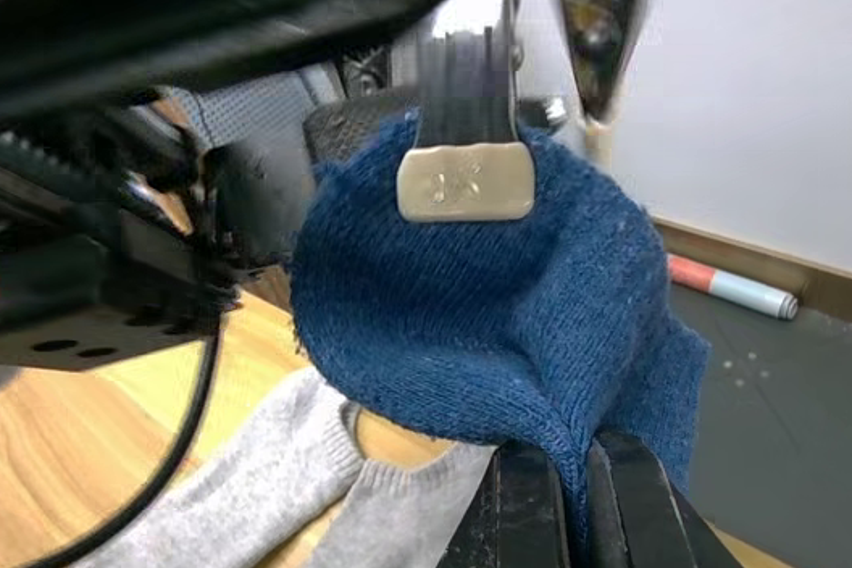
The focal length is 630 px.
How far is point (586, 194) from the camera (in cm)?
11.0
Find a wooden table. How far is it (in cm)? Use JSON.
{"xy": [89, 463], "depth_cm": 39.0}
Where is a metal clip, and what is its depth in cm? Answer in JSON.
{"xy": [465, 163], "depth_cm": 10.4}
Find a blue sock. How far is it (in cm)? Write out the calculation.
Pixel: (491, 325)
Endpoints: (320, 188), (695, 416)
Size in the image = sqrt((695 - 320)^2 + (416 - 188)^2) = 439 px
Actual size ≈ 8.1 cm
Distance = focal length * actual size / size in the image = 630 * 8.1 / 439 = 11.6 cm
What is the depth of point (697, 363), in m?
0.127
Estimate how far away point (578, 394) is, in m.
0.096
